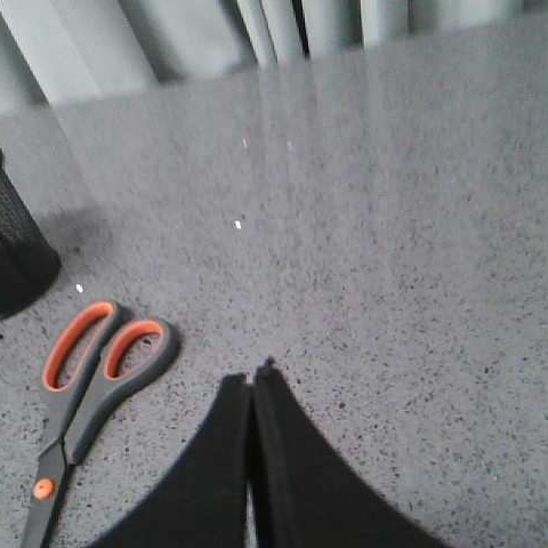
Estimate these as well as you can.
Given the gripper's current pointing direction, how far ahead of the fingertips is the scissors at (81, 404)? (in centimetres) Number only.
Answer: 16.0
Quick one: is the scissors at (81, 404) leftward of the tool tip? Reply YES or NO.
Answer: YES
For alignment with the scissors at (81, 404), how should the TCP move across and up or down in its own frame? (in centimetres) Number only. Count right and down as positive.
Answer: (-9.2, 10.8)
